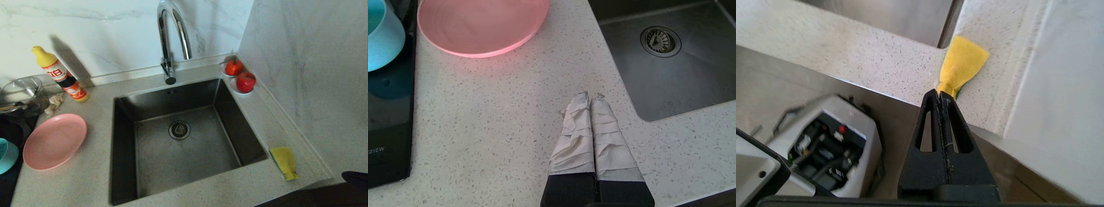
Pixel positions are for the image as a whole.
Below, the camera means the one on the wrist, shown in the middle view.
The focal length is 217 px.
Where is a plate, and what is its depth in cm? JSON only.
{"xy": [482, 17], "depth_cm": 36.4}
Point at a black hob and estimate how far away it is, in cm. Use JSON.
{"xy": [379, 120], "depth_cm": 28.0}
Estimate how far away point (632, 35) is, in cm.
63.8
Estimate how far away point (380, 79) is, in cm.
31.0
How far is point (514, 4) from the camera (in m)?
0.374
